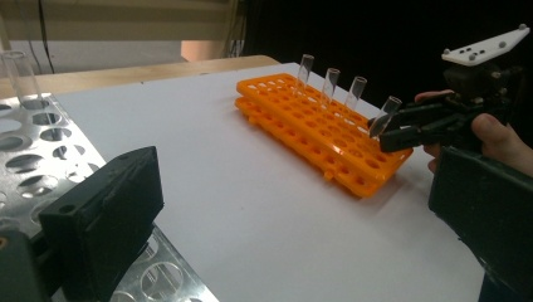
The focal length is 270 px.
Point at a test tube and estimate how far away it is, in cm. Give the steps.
Location: (391, 106)
Edges: (371, 137), (396, 98)
Size in pixels = sqrt((396 - 371)^2 + (137 - 98)^2) = 46 px
True size: about 5.5 cm
Depth = focal length * true size / size in pixels = 270 * 5.5 / 46 = 32.3 cm
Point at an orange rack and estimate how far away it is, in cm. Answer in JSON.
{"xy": [324, 134], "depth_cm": 35.3}
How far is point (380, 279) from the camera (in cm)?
25.0
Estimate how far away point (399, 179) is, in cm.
38.9
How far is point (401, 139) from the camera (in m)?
0.306
